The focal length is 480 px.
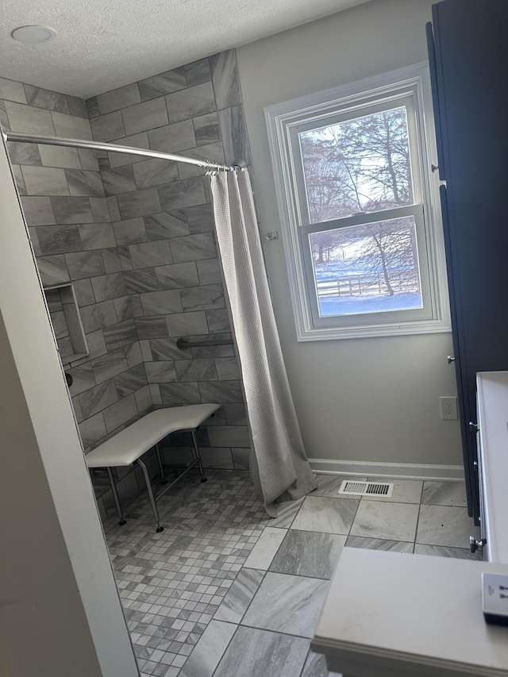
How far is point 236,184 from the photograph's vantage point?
2.55 m

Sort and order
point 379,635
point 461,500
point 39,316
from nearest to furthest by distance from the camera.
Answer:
1. point 379,635
2. point 39,316
3. point 461,500

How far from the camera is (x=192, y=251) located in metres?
2.96

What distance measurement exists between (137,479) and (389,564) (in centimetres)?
262

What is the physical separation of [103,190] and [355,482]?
2377 mm

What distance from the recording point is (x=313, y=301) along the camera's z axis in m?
2.82

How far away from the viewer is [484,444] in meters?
1.35

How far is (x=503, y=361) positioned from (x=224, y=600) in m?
1.52

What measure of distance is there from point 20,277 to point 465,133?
5.18ft

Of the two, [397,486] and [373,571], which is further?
[397,486]

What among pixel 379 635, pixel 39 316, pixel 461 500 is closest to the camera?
pixel 379 635

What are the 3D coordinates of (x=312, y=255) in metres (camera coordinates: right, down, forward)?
(0.33, -0.47, 2.76)

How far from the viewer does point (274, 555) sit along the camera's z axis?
90.4 inches

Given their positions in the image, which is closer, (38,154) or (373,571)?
(373,571)

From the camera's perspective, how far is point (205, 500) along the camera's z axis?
289cm

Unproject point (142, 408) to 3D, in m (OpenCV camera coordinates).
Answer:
(-0.75, 0.47, 3.22)

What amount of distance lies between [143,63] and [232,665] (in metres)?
2.82

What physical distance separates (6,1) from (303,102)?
1.38 meters

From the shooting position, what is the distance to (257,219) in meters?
2.75

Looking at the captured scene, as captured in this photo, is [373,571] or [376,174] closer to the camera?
[373,571]

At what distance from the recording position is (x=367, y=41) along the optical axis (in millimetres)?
2340

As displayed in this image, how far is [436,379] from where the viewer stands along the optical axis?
2584 millimetres

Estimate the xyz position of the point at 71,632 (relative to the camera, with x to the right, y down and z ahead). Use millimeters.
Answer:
(-473, 763, 1251)
